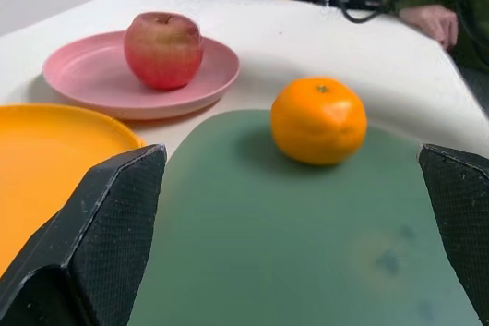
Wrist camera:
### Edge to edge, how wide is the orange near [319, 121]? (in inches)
2.9 inches

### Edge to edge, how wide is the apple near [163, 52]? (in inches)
2.8 inches

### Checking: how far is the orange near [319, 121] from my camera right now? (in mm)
265 millimeters

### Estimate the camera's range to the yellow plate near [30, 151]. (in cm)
27.6 centimeters

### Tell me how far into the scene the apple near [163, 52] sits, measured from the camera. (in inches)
13.0 inches

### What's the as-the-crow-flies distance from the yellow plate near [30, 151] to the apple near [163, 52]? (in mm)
135 millimeters

